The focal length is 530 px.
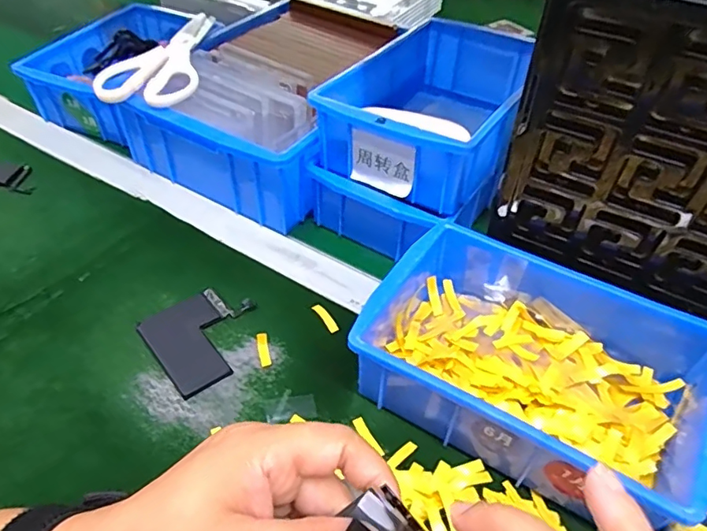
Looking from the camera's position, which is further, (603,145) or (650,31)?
(603,145)

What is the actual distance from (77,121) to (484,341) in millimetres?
493

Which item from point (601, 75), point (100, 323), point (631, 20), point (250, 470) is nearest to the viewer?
point (250, 470)

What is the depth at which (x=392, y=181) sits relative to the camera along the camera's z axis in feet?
1.340

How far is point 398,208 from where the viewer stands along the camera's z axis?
1.340ft

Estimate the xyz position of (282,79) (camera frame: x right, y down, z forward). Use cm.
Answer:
(-6.7, -17.1, 50.3)

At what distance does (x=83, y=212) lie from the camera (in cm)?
46.8

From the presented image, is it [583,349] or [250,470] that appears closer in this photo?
[250,470]

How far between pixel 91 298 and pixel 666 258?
0.399m

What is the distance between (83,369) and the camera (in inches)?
13.86

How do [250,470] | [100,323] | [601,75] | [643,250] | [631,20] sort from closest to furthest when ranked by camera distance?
[250,470], [631,20], [601,75], [643,250], [100,323]

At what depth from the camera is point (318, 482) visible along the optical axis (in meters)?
0.202

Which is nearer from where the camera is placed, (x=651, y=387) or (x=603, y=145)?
(x=603, y=145)

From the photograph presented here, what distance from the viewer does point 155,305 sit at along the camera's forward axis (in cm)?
39.9

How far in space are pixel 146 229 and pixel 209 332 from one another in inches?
5.42

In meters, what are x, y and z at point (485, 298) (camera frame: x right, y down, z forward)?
(0.098, 0.025, 0.401)

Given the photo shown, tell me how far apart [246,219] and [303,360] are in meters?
0.164

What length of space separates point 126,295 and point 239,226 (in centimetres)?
11.6

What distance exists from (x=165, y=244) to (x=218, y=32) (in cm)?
25.8

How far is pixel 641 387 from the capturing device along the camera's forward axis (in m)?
0.348

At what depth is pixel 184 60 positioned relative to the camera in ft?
1.635

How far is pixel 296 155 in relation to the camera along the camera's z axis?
1.401 feet

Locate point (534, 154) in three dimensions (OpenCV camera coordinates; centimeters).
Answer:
(10.6, -6.4, 32.2)
